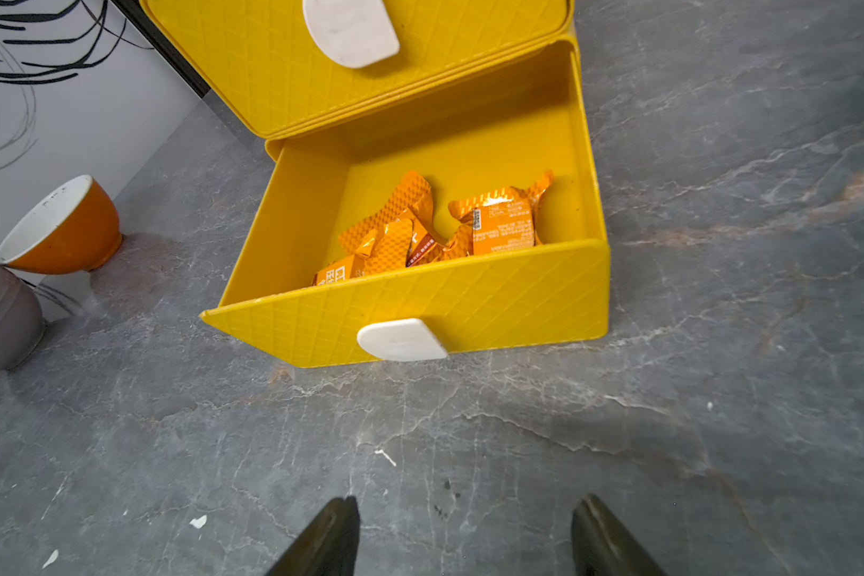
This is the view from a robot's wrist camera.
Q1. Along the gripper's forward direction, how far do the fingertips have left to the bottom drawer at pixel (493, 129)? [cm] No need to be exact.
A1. 23 cm.

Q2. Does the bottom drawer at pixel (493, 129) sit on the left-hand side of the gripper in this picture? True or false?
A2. False.

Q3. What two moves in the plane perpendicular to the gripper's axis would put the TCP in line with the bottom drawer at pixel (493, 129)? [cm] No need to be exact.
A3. 2 cm to the right, 8 cm up.

